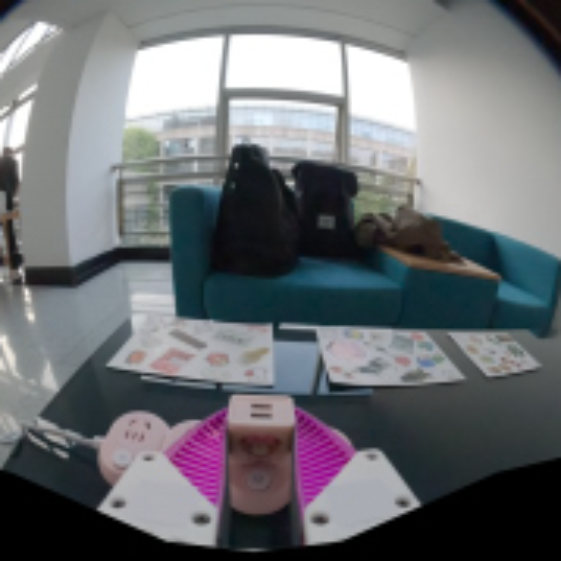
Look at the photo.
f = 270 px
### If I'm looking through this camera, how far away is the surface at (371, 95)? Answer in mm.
2436 mm

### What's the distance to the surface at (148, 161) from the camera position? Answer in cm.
251.4 cm

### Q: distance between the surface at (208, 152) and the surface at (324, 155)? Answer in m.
1.225 m

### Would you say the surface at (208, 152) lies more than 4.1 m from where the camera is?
no

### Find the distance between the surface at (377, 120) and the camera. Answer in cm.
252.7 cm

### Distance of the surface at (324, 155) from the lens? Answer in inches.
106.2 in

